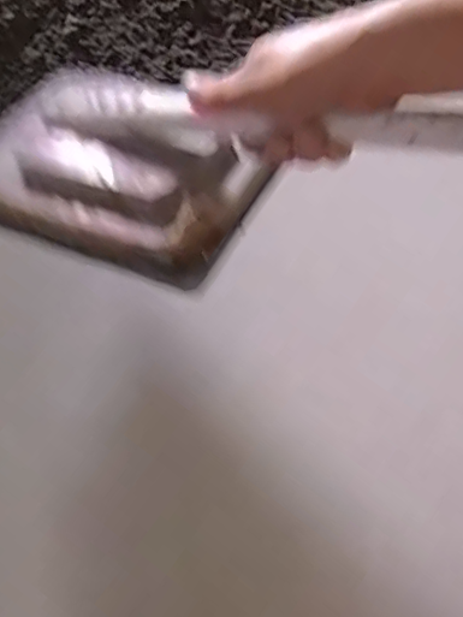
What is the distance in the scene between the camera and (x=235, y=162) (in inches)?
19.19

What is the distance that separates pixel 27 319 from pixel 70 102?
196mm

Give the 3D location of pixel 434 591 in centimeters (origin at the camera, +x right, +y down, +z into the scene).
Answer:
(18.2, 25.2, 64.8)

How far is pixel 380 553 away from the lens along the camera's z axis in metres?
0.657

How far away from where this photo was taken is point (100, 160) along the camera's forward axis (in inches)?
19.74

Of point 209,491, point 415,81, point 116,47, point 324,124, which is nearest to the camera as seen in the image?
point 415,81

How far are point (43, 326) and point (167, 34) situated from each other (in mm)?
373

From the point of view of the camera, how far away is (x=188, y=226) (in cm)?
46.7

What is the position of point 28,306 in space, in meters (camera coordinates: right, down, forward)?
(-0.177, -0.003, 0.622)

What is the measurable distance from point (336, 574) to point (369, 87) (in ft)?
1.426

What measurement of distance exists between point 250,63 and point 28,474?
0.361m

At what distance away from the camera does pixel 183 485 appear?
61.9 centimetres

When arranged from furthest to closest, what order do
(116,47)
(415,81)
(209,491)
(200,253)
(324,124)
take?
(116,47), (209,491), (200,253), (324,124), (415,81)

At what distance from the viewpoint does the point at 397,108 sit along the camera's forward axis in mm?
396

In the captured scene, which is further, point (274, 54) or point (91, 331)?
point (91, 331)

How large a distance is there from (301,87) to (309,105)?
13 mm

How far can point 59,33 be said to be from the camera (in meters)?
0.766

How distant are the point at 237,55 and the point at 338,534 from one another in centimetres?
51.6

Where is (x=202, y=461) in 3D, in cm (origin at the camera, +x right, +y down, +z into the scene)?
(-2.5, 13.4, 63.7)

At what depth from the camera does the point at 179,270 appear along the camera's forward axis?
47.3 centimetres

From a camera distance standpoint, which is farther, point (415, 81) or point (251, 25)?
point (251, 25)

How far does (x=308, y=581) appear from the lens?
2.039 feet
